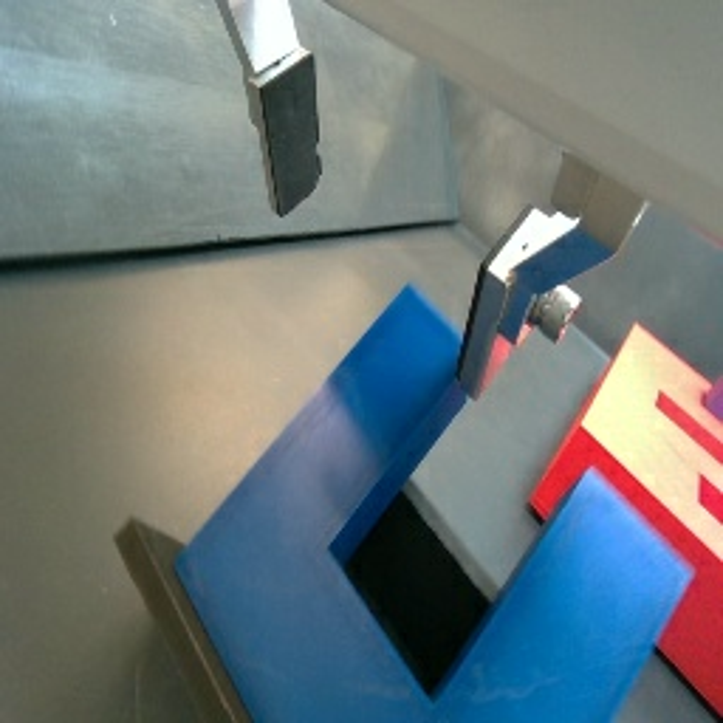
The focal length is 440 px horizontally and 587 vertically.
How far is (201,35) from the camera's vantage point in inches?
11.85

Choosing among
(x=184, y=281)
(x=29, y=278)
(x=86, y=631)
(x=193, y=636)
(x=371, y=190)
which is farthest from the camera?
(x=371, y=190)

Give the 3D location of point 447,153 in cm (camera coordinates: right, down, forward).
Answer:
(11.9, -19.7, 55.6)

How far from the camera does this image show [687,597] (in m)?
0.216

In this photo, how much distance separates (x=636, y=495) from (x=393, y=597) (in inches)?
5.55

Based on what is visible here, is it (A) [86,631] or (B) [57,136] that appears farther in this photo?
(B) [57,136]

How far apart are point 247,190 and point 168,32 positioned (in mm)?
87

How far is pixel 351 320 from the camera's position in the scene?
315 mm

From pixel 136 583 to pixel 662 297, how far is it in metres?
0.521

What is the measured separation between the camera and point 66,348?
7.84 inches

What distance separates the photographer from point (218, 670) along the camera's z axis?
0.366 feet

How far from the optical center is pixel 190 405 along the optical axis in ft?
0.684

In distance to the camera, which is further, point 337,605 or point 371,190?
point 371,190

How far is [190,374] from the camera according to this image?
22.1 cm

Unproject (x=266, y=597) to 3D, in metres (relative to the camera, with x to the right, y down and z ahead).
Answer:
(-0.024, 0.049, 0.121)

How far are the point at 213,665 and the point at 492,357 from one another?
9.5cm

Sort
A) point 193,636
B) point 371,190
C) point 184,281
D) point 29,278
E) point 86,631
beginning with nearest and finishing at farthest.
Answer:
point 193,636, point 86,631, point 29,278, point 184,281, point 371,190

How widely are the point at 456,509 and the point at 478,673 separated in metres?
0.131

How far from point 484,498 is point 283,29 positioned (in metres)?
0.204

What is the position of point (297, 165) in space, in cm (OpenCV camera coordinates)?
(-2.0, -5.3, 15.9)

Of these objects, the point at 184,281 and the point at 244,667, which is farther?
the point at 184,281

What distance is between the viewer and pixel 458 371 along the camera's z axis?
131 millimetres

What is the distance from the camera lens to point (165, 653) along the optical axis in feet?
0.461
